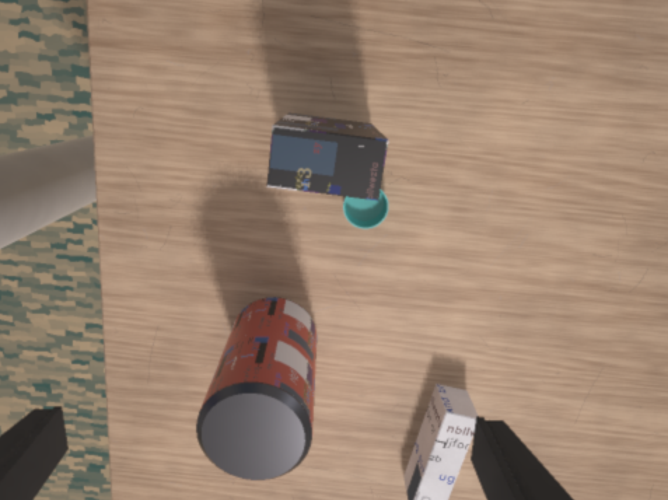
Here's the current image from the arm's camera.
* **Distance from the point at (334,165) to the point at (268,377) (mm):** 122 millimetres
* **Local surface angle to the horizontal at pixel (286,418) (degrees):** 1 deg
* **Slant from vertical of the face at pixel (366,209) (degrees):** 90 deg
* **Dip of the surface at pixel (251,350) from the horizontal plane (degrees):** 90 deg
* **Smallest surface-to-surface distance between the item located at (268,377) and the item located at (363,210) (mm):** 77 millimetres
